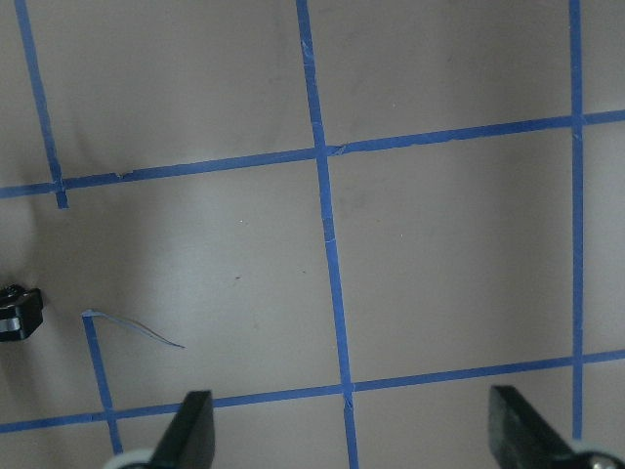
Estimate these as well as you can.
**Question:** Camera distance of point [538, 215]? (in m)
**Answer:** 0.434

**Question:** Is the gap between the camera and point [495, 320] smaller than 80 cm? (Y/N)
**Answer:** Y.

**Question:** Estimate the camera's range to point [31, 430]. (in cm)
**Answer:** 47.1

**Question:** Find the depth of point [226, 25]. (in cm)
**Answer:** 39.7

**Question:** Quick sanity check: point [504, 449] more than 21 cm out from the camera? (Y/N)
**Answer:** N.

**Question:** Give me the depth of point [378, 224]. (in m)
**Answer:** 0.433

